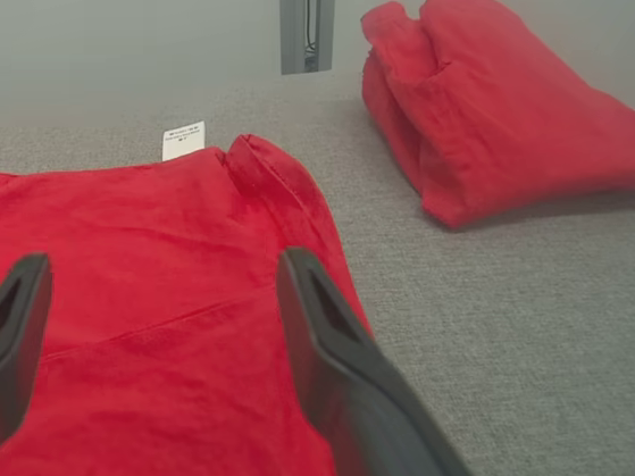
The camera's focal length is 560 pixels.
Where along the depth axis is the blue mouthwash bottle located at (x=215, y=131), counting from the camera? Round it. This photo doesn't show any blue mouthwash bottle.
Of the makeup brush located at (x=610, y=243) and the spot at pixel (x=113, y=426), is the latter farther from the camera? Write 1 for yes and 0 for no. I don't see any makeup brush in this image.
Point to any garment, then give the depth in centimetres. (x=66, y=264), 25 cm
